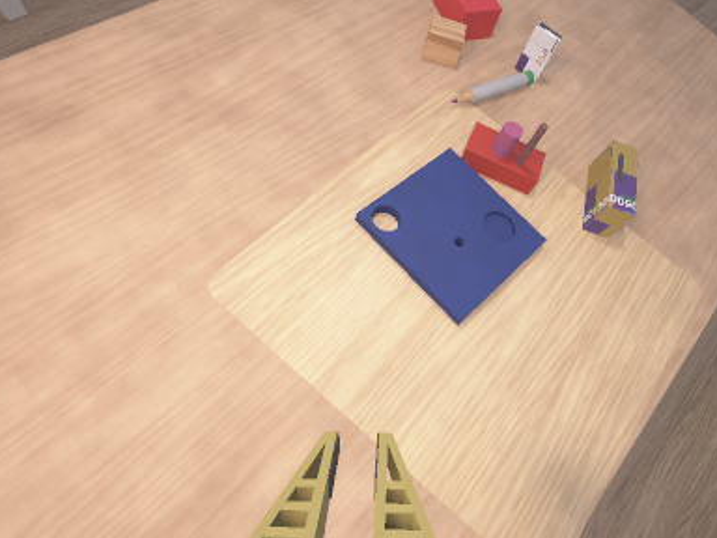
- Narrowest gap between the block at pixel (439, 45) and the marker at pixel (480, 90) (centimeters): 4.3 centimeters
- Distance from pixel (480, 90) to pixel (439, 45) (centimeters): 7.6 centimeters
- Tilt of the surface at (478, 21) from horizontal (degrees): 89 degrees
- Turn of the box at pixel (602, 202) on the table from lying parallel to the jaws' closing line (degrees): 77 degrees
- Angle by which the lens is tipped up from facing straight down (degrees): 27 degrees
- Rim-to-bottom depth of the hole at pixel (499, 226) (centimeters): 0.6 centimeters
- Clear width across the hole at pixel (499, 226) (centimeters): 3.8 centimeters
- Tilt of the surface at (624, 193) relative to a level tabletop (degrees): 0 degrees
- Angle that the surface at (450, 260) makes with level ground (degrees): 0 degrees
